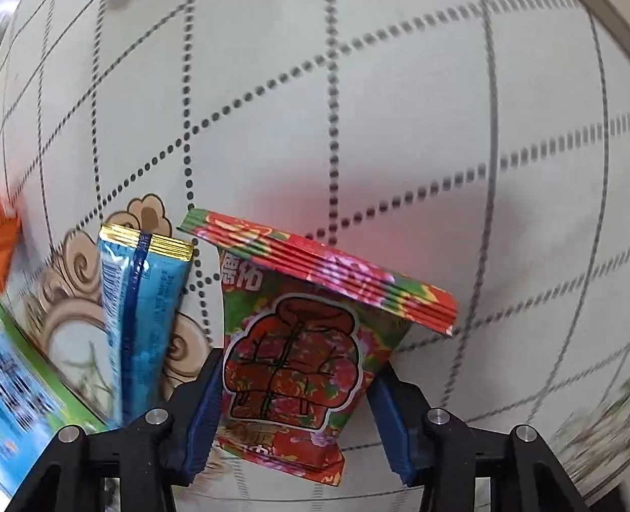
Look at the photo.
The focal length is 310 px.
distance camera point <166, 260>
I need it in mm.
105 millimeters
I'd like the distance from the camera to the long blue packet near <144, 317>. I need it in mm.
111 millimeters
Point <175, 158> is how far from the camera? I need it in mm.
106 millimeters
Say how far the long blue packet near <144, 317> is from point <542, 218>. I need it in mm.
154 millimeters
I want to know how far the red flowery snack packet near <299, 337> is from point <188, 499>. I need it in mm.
278 millimeters
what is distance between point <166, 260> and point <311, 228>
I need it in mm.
54 millimeters
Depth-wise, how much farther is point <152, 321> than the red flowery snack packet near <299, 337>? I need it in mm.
25 millimeters
